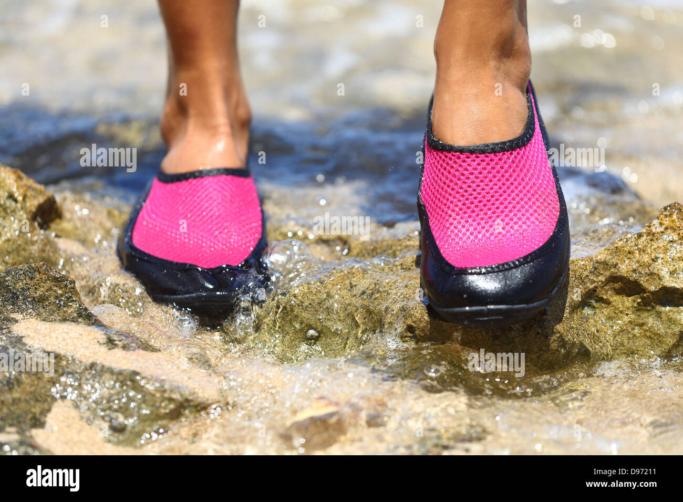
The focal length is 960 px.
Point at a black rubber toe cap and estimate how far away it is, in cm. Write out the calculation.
Position in the image: (496, 277)
Endpoints: (423, 283), (566, 268)
Apparent span = sqrt((566 - 423)**2 + (283 - 268)**2) = 144 px
Real span ~ 9.2 cm
Distance from the camera = focal length * real span / apparent span = 960 * 9.2 / 144 = 61.3 cm
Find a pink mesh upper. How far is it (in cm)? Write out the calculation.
Position in the image: (489, 202)
Endpoints: (430, 217), (554, 187)
Apparent span = sqrt((554 - 430)**2 + (217 - 187)**2) = 128 px
Real span ~ 8.6 cm
Distance from the camera = focal length * real span / apparent span = 960 * 8.6 / 128 = 64.5 cm
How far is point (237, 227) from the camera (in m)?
0.727
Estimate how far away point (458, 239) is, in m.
0.637
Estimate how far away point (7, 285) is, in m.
0.655
